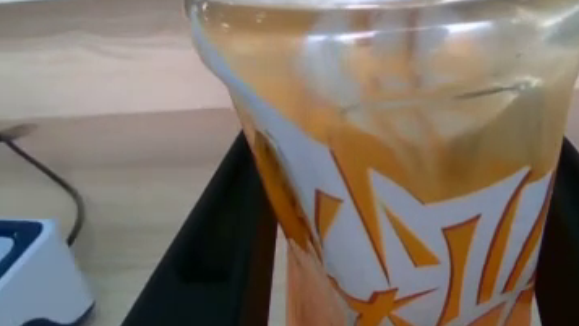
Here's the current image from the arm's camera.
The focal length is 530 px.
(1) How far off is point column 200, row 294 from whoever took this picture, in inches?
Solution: 3.2 inches.
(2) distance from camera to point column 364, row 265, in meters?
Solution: 0.086 meters.
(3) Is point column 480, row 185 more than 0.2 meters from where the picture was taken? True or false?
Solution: False.
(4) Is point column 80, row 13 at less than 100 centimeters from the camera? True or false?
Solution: True.
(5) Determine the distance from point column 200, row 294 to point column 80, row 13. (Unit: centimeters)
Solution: 59.7 centimeters.
